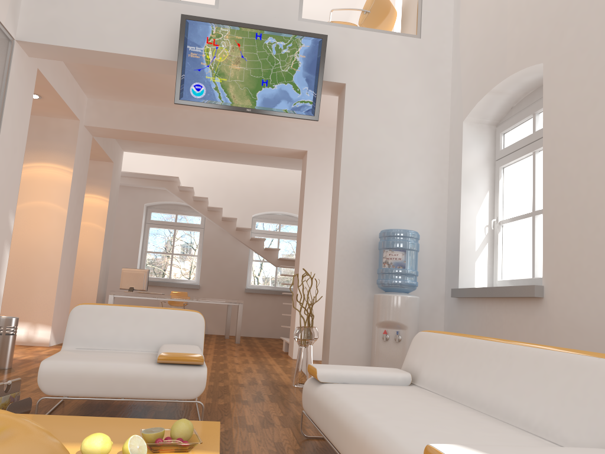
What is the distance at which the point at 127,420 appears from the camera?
8.17ft

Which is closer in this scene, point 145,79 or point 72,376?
point 72,376

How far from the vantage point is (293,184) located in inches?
459

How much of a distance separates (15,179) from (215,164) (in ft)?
21.2

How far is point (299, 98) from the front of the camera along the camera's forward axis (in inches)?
200

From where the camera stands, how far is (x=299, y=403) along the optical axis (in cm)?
404

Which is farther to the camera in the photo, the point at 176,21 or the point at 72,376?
the point at 176,21

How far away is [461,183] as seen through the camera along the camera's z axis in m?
5.02

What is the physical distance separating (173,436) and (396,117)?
404 centimetres

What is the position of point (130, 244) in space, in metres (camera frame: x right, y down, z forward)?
(-3.59, 0.36, 10.97)

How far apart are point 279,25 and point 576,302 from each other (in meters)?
3.75

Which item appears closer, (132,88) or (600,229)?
(600,229)

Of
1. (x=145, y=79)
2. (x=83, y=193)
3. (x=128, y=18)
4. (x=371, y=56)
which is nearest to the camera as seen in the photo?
(x=128, y=18)

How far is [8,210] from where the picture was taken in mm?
5061

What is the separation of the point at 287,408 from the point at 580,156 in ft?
8.61

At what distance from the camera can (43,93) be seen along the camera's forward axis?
6158mm

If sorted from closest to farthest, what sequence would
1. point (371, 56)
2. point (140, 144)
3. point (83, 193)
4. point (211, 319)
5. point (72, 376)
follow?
point (72, 376) → point (371, 56) → point (83, 193) → point (140, 144) → point (211, 319)

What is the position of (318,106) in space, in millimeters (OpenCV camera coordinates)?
(159, -1179, 5113)

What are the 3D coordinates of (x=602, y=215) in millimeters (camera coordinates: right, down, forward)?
(1758, -68, 3073)

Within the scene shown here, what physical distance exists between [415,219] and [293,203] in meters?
6.55

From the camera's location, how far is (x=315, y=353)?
24.0 feet

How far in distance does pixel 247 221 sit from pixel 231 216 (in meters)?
0.38

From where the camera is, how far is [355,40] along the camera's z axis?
538 centimetres
